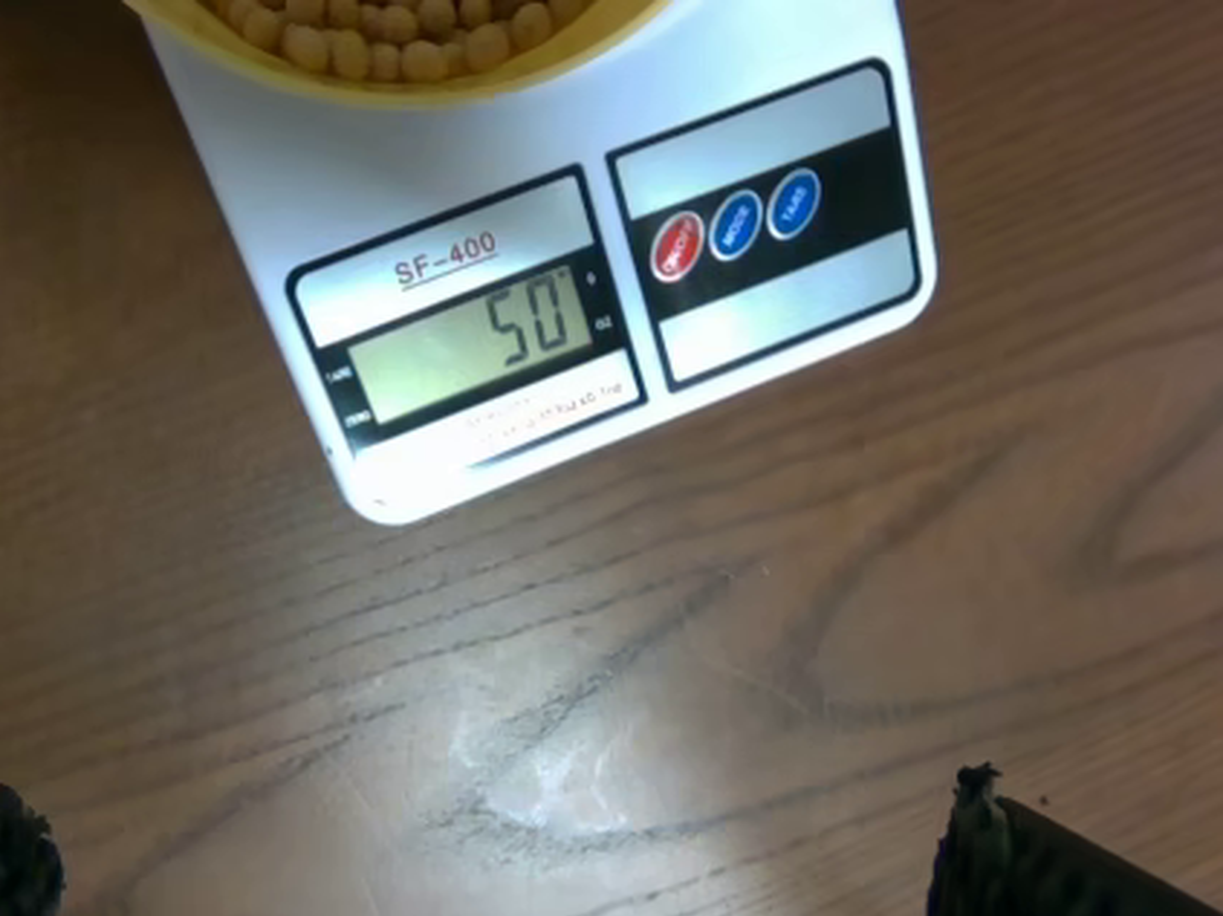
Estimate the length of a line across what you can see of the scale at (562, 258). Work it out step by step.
Real span ≈ 15.6 cm
Endpoints: (253, 275), (932, 242)
Span in pixels = sqrt((932 - 253)^2 + (275 - 242)^2) = 680 px
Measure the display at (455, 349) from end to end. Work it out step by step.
Real span ≈ 5.1 cm
Endpoints: (363, 385), (580, 303)
Span in pixels = sqrt((580 - 363)^2 + (385 - 303)^2) = 232 px
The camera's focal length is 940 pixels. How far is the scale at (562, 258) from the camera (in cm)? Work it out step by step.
Depth = focal length * real span / span in pixels = 940 * 15.6 / 680 = 21.6 cm
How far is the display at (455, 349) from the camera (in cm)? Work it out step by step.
Depth = focal length * real span / span in pixels = 940 * 5.1 / 232 = 20.7 cm
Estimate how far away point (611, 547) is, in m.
0.242
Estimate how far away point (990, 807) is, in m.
0.090
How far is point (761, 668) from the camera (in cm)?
25.7
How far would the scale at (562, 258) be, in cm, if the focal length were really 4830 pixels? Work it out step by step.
Depth = focal length * real span / span in pixels = 4830 * 15.6 / 680 = 110.8 cm
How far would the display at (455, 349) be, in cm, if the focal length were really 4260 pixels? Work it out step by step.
Depth = focal length * real span / span in pixels = 4260 * 5.1 / 232 = 93.6 cm
